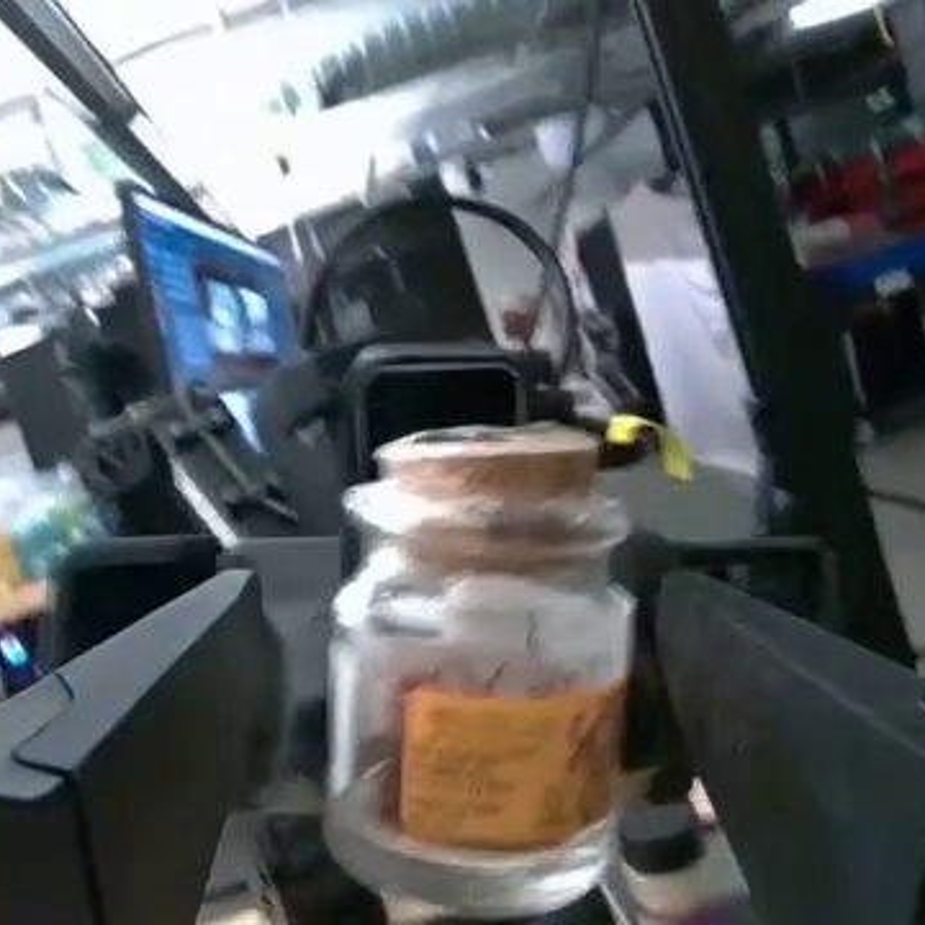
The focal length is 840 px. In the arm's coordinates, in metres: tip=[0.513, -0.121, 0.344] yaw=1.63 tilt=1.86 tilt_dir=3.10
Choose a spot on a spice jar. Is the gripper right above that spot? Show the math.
Spice jar: at (479, 651)
Where the gripper would land: (463, 615)
Gap right in the image ≈ 0.000 m
Gap up in the image ≈ -0.016 m
Image right, in the arm's axes = (cos(yaw), sin(yaw)) = (cos(1.63), sin(1.63)) = (-0.059, 0.998)
Image up, in the arm's axes = (-sin(yaw), cos(yaw)) = (-0.998, -0.059)
Move = gap right × image right + gap up × image up = 0.000 × (-0.059, 0.998) + (-0.016) × (-0.998, -0.059) = (0.016, 0.001) m
New position = tip + move = (0.513, -0.121) + (0.016, 0.001) = (0.529, -0.120) m
Length of the move = √(0.016² + 0.001²) = 0.016 m
Lined up (within 0.02 m)? 0.016 < 0.02, so yes
